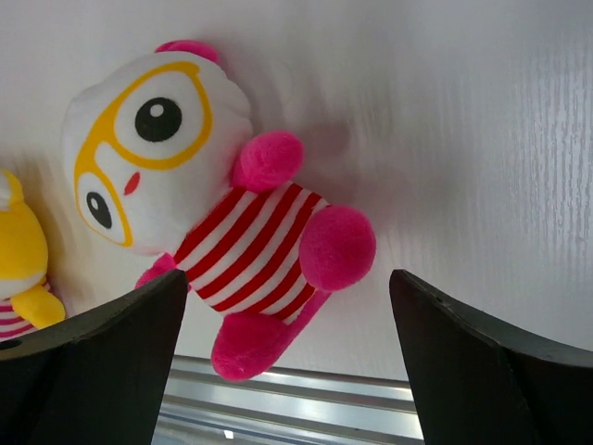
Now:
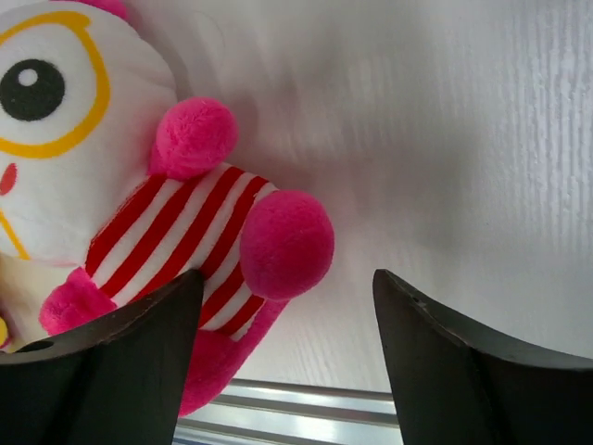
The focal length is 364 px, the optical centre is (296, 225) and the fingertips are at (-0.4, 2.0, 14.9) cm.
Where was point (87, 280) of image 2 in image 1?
[172, 266]
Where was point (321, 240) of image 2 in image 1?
[367, 245]
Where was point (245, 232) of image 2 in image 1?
[306, 236]
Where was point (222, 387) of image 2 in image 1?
[274, 360]
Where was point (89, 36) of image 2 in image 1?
[199, 81]
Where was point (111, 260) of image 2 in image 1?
[199, 250]
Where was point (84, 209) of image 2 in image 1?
[185, 209]
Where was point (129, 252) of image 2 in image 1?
[214, 245]
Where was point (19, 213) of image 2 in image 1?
[136, 209]
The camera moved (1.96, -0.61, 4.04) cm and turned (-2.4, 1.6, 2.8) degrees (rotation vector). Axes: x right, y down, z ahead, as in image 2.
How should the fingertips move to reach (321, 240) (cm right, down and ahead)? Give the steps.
Same point in image 1: (367, 245)
Lens distortion: small
Corrected for the turn = (367, 245) rotated by (2.4, -1.6, -2.8) degrees = (357, 226)
Parallax in x = 357 − 321 = 36 px
Pixels from centre = 357 − 296 = 61 px
Depth = (focal length × move right − pixels from centre × move ahead) / parallax = (364 × 1.96 − 61 × 4.04) / 36 = (713.44 − 246.44) / 36 = 467 / 36 = 13.0 cm
Right of the camera = (x − centre x) × depth / focal length = (321 − 296) × 13.0 / 364 = 0.9 cm
Down from the camera = (y − centre y) × depth / focal length = (240 − 225) × 13.0 / 364 = 0.5 cm
Offset = (right, down, depth) − fingertips = (0.9, 0.5, 13.0) − (-0.4, 2.0, 14.9) = (1.3, -1.5, -1.9) cm
Would closing now pinch that exact spot? no
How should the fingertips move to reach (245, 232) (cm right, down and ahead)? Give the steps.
Same point in image 1: (306, 236)
Lens distortion: small
Corrected for the turn = (306, 236) rotated by (2.4, -1.6, -2.8) degrees = (296, 221)
Parallax in x = 296 − 245 = 51 px
Pixels from centre = 296 − 296 = 0 px
Depth = (focal length × move right − pixels from centre × move ahead) / parallax = (364 × 1.96 − 0 × 4.04) / 51 = (713.44 − 0) / 51 = 713.44 / 51 = 14.0 cm
Right of the camera = (x − centre x) × depth / focal length = (245 − 296) × 14.0 / 364 = -2.0 cm
Down from the camera = (y − centre y) × depth / focal length = (232 − 225) × 14.0 / 364 = 0.3 cm
Offset = (right, down, depth) − fingertips = (-2.0, 0.3, 14.0) − (-0.4, 2.0, 14.9) = (-1.6, -1.7, -0.9) cm
Would closing now pinch that exact spot? maybe
